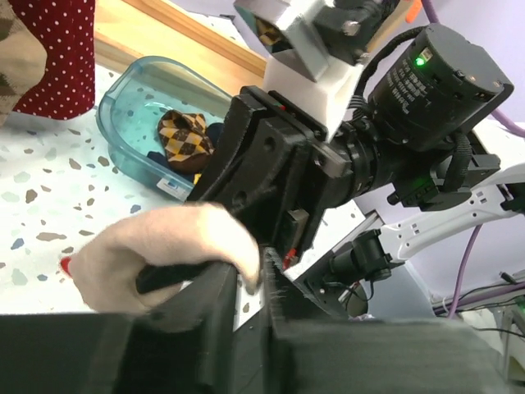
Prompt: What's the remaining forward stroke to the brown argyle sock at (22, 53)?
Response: That'd be 0.24 m.

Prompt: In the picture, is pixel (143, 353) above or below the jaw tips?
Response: Pixel (143, 353) appears below the jaw tips in the picture.

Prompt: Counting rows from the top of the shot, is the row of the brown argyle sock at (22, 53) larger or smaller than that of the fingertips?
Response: The row number is smaller for the brown argyle sock at (22, 53).

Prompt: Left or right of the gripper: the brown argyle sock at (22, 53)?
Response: Left.

